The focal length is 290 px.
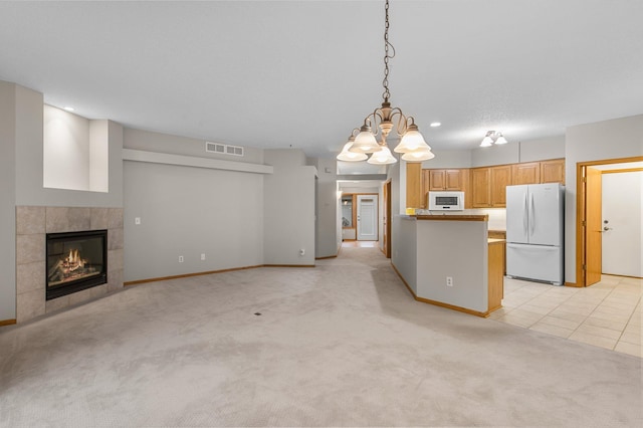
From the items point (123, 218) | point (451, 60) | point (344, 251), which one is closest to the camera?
point (451, 60)

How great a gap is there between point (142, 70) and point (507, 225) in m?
6.12

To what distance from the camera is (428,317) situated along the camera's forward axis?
11.1 ft

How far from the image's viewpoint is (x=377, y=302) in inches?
157

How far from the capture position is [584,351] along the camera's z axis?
101 inches

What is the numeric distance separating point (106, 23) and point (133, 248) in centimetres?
379

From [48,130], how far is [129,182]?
1237mm

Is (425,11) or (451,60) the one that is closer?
(425,11)

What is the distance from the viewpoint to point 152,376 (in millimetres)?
2168

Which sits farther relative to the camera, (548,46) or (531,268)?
(531,268)

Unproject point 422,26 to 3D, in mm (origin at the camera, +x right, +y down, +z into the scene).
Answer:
(768, -1425, 2223)

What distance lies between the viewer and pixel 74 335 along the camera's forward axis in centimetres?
292

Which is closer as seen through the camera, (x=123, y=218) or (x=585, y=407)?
(x=585, y=407)

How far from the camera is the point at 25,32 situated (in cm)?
233

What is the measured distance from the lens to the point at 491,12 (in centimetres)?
206

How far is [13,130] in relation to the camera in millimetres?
3285

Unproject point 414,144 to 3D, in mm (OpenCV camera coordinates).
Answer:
(694, -522, 2184)

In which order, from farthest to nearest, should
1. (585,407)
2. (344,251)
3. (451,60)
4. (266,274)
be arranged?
(344,251) → (266,274) → (451,60) → (585,407)

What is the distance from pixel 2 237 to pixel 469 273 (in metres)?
5.31

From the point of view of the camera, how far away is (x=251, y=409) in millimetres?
1809

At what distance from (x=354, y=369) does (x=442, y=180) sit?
5.25 meters

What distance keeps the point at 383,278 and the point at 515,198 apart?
2.83m

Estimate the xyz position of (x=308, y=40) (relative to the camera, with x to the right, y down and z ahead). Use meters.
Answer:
(-0.10, -1.43, 2.41)
